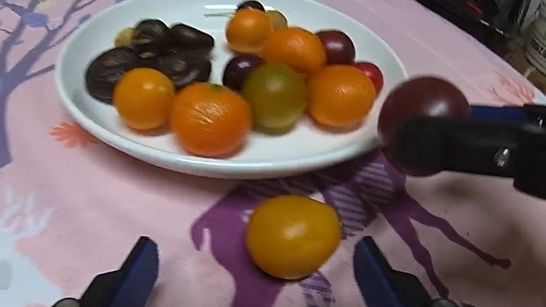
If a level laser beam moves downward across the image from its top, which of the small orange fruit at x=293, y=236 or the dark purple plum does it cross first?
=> the dark purple plum
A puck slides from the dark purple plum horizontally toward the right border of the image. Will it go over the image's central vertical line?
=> no
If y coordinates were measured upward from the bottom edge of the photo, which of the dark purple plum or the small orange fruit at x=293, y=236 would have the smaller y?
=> the small orange fruit
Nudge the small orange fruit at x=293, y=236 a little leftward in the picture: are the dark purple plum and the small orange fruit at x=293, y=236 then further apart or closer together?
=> further apart
